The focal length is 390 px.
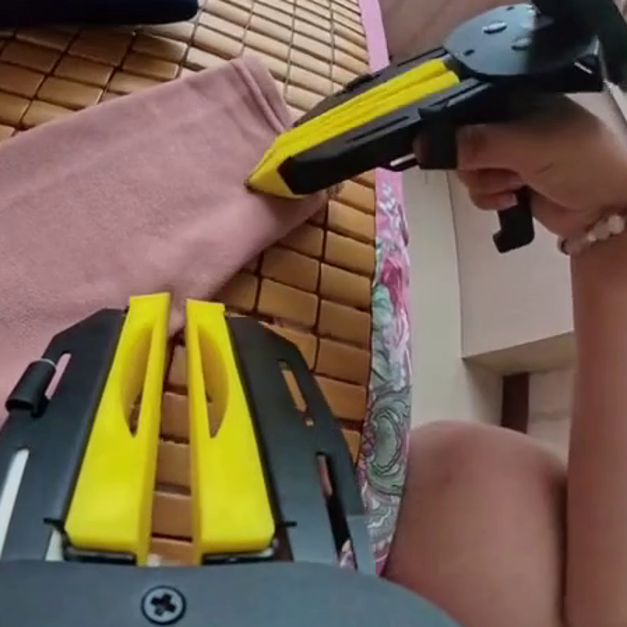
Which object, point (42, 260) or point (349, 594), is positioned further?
point (42, 260)

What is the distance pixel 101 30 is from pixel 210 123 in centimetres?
13.5

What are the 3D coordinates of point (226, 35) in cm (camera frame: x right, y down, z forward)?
(-6.2, -25.8, 30.8)

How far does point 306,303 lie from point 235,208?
0.080 m

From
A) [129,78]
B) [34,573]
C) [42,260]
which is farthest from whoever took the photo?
[129,78]

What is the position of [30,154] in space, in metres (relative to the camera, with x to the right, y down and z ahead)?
(-0.164, -0.098, 0.181)

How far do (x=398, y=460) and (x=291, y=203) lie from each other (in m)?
0.213

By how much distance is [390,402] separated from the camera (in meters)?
0.311

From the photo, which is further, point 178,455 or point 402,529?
point 402,529

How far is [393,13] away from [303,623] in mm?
1912

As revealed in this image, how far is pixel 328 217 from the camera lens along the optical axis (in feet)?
0.998

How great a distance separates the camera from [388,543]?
29.1 centimetres

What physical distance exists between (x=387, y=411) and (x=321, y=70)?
0.318 metres

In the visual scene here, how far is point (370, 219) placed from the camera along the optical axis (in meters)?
0.328

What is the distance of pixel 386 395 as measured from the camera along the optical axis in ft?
1.008

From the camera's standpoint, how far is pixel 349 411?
273 millimetres

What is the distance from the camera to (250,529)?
65 millimetres

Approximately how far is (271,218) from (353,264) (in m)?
0.078

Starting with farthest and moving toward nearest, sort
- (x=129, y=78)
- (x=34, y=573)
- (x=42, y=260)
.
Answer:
1. (x=129, y=78)
2. (x=42, y=260)
3. (x=34, y=573)

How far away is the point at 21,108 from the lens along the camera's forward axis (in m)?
0.193

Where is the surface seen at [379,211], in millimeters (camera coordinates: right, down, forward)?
(59, -85, 338)

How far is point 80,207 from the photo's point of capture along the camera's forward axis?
0.197 metres

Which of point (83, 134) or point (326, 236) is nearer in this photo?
point (83, 134)
